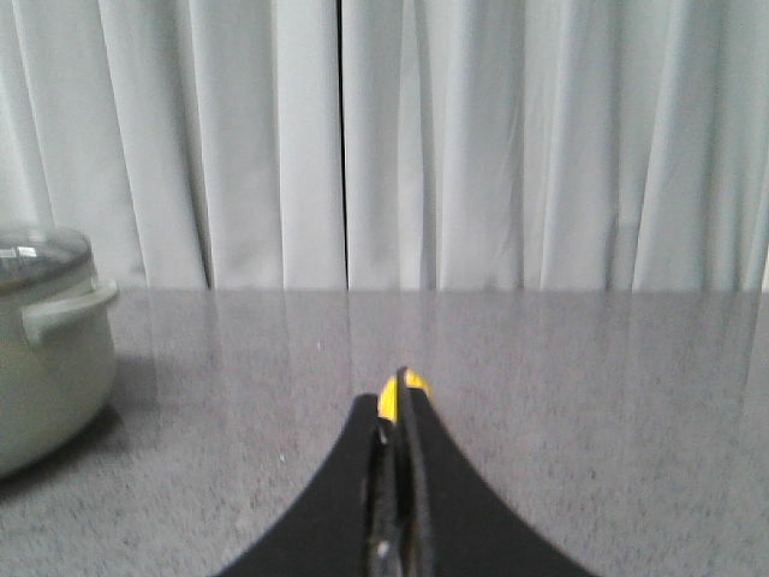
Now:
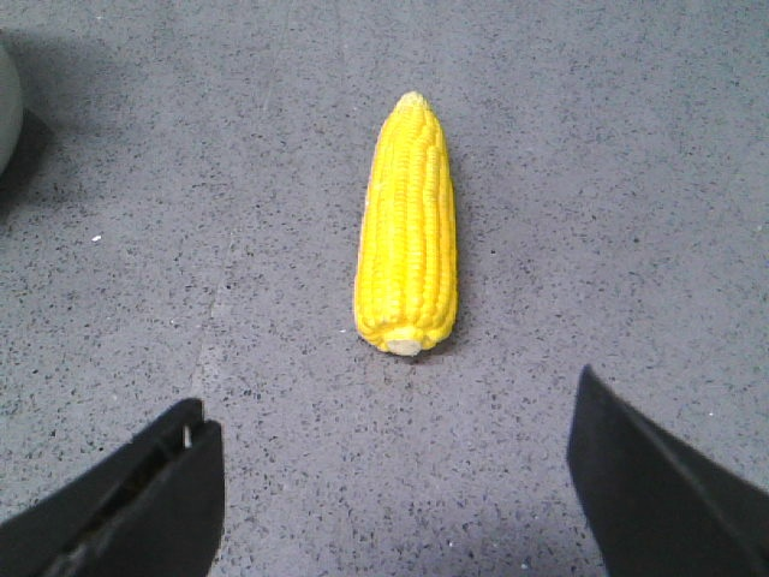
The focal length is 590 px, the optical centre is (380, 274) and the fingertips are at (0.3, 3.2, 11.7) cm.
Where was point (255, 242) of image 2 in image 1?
[277, 477]
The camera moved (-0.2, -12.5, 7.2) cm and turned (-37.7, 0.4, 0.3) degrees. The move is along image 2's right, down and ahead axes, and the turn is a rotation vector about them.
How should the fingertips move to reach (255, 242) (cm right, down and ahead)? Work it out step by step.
In image 1: (277, 477)
Lens distortion: small
With the camera's turn undone = (277, 477) rotated by (37.7, -0.4, -0.3) degrees = (273, 75)
Parallax in y = 75 − 242 = -167 px
Pixels from centre = 75 − 274 = -199 px
Depth = (focal length × move down − pixels from centre × move ahead) ÷ parallax = (590 × (-12.5) − (-199) × 7.2) ÷ (-167) = (-7375 − (-1432.8)) ÷ (-167) = -5942.2 ÷ (-167) = 35.6 cm
Right of the camera = (x − centre x) × depth ÷ focal length = (255 − 380) × 35.6 ÷ 590 = -7.5 cm
Down from the camera = (y − centre y) × depth ÷ focal length = (242 − 274) × 35.6 ÷ 590 = -1.9 cm
Offset = (right, down, depth) − fingertips = (-7.5, -1.9, 35.6) − (0.3, 3.2, 11.7) = (-7.8, -5.1, 23.9) cm
Between the fingers? no
